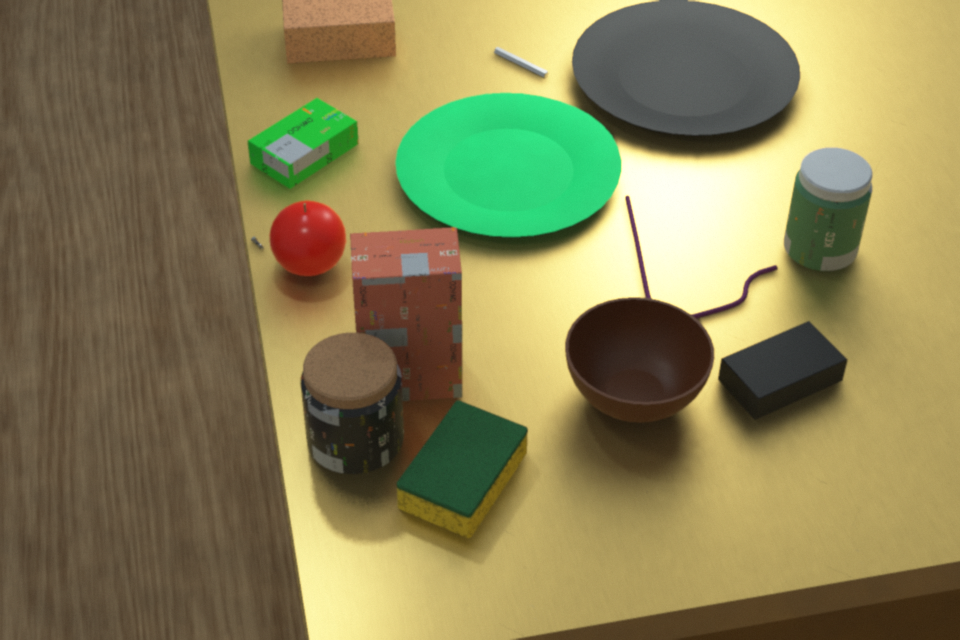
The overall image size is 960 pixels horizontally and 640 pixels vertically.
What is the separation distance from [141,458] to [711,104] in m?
1.120

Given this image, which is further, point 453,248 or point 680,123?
point 680,123

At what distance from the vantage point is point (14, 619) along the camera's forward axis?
226.8 cm

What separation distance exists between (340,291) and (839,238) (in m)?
0.506

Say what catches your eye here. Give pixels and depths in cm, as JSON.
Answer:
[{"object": "sponge", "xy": [462, 468], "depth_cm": 141.0}]

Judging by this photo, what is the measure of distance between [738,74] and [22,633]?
4.114 feet

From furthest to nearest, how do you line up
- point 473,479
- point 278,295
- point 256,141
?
point 256,141, point 278,295, point 473,479

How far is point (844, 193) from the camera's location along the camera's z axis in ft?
5.141

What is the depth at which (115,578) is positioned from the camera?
7.608 feet

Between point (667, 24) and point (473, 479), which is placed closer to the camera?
point (473, 479)

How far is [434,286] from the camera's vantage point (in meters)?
1.411

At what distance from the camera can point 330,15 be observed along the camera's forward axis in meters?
1.878

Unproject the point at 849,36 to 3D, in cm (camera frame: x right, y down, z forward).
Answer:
(44.9, -34.4, 194.0)

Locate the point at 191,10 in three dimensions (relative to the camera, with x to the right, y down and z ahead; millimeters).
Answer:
(-604, -648, 3346)

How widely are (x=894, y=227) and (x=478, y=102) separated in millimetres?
483

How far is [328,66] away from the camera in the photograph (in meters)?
1.891

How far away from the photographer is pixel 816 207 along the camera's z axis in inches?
62.38

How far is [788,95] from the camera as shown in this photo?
1822 millimetres
